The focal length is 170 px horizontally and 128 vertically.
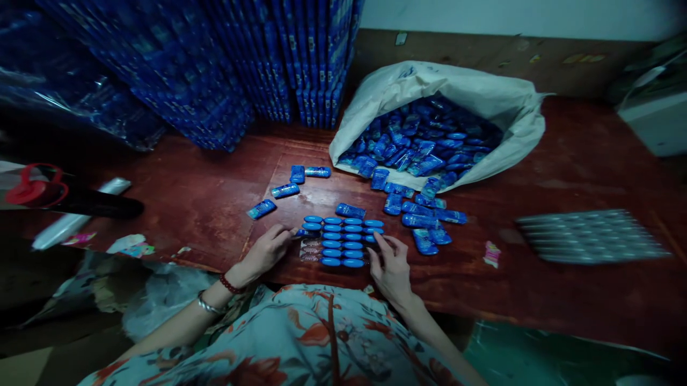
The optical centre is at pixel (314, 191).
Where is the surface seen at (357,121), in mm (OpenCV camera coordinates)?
(98, -213, 388)

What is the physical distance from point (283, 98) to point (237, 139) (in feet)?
0.662

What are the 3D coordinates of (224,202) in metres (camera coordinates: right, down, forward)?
(-0.233, 0.038, 0.436)

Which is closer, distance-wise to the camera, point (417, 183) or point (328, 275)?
point (328, 275)

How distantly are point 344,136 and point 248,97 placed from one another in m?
0.327

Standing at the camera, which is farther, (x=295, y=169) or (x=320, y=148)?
(x=320, y=148)

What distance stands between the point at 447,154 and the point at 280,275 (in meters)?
0.557

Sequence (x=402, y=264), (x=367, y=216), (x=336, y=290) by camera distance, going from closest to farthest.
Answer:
(x=402, y=264) < (x=336, y=290) < (x=367, y=216)

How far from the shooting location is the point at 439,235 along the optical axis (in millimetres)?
374

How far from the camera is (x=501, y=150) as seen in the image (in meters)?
0.353

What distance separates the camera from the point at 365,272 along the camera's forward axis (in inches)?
14.27

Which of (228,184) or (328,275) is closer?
(328,275)

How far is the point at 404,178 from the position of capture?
1.435ft

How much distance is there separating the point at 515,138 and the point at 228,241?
26.67 inches

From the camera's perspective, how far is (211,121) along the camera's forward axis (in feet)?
1.299

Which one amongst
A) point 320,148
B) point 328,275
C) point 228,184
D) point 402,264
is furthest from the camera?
point 320,148

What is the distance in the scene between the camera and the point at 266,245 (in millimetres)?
280

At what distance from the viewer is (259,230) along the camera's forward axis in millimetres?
404

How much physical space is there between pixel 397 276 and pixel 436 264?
0.155 metres

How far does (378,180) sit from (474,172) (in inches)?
8.04

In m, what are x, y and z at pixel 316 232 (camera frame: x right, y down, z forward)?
(0.004, 0.117, 0.363)

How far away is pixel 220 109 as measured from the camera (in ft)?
1.343

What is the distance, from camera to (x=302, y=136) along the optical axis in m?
0.545
